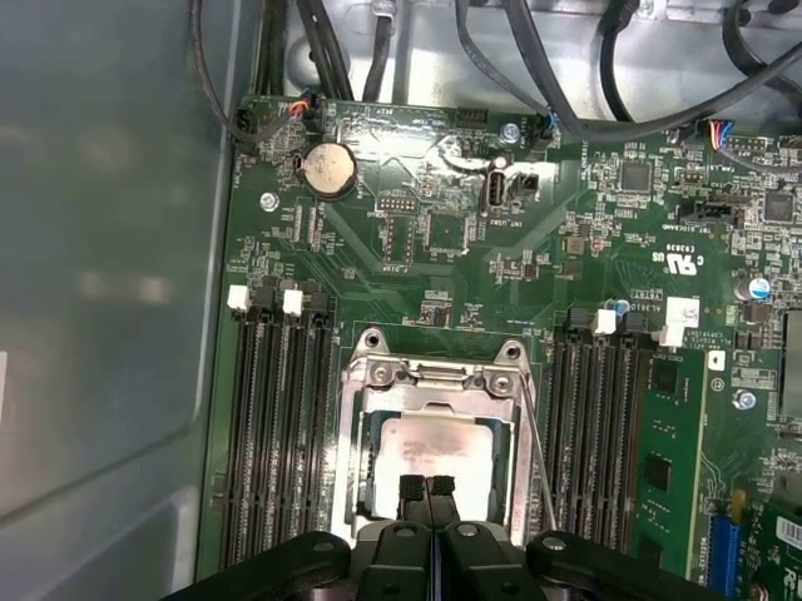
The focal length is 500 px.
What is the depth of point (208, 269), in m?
0.193
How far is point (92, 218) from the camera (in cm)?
12.1
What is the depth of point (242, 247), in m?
0.200
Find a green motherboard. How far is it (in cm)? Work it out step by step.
Pixel: (453, 232)
Edges: (218, 337), (788, 359)
Apparent size = sqrt((788 - 218)^2 + (359 - 337)^2) = 570 px
True size: about 22.6 cm
Distance from the camera = focal length * true size / apparent size = 500 * 22.6 / 570 = 19.8 cm
